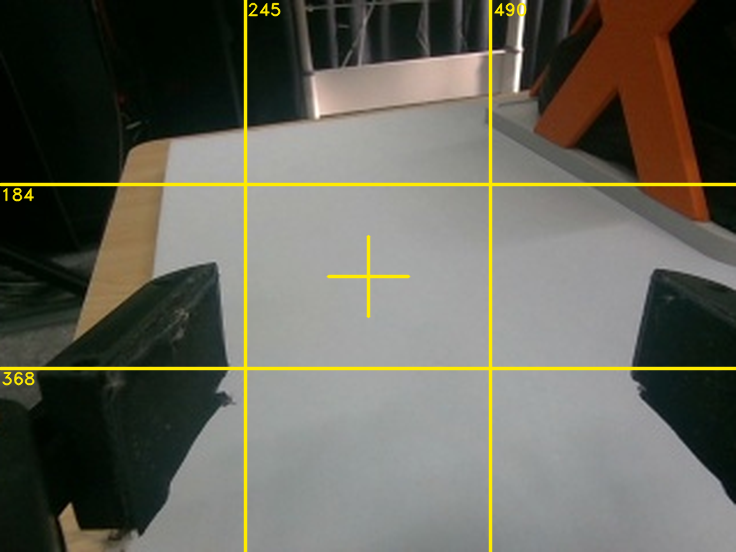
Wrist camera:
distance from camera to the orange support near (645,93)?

approx. 246 millimetres

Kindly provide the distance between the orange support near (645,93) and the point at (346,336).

approx. 195 millimetres

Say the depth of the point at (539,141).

approx. 345 millimetres

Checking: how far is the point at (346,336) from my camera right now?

approx. 201 millimetres

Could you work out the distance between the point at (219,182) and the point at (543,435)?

approx. 267 millimetres

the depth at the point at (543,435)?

approx. 154 millimetres

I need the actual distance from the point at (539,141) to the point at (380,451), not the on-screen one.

approx. 268 millimetres

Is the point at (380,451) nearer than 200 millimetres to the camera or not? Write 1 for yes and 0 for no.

1

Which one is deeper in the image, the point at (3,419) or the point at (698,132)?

the point at (698,132)

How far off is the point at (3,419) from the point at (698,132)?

approx. 282 millimetres

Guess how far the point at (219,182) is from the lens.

approx. 340 millimetres

